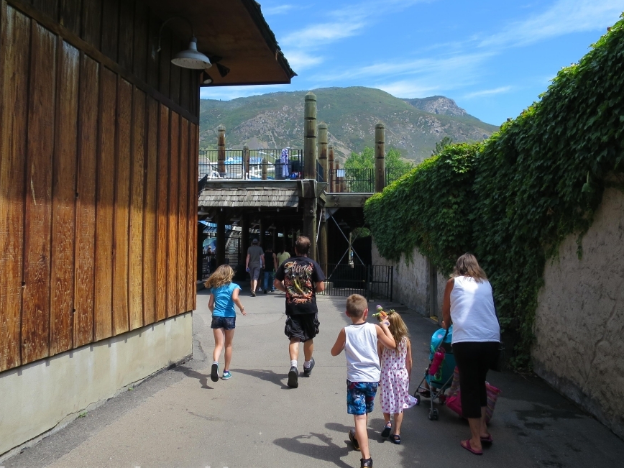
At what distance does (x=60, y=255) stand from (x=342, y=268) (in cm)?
1583

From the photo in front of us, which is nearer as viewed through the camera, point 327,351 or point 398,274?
point 327,351

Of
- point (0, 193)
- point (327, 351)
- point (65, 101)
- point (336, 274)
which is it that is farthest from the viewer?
point (336, 274)

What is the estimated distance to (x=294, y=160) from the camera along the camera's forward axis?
21285 millimetres

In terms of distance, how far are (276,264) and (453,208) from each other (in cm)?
1170

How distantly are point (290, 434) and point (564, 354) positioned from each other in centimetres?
309

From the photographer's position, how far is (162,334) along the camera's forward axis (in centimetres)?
669

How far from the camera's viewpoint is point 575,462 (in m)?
4.06

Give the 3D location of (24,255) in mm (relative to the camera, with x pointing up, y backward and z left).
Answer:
(-162, -4105, 2172)

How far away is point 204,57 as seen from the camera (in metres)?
6.11

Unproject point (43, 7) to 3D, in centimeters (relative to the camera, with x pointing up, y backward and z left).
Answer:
(182, -433, 216)

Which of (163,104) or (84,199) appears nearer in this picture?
(84,199)

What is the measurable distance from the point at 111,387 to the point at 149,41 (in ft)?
12.7

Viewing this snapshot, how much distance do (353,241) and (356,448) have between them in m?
23.0

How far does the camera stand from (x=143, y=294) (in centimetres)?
607

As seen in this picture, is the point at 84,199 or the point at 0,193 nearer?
the point at 0,193

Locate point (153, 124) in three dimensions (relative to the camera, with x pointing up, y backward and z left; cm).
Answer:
(129, -633, 186)

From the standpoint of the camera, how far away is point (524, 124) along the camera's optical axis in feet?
22.0

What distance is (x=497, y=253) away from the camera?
24.8 feet

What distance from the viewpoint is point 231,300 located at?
6588 mm

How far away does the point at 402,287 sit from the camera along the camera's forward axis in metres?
15.7

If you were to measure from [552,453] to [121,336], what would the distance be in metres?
4.21

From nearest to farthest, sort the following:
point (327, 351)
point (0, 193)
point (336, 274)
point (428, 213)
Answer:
point (0, 193) → point (327, 351) → point (428, 213) → point (336, 274)
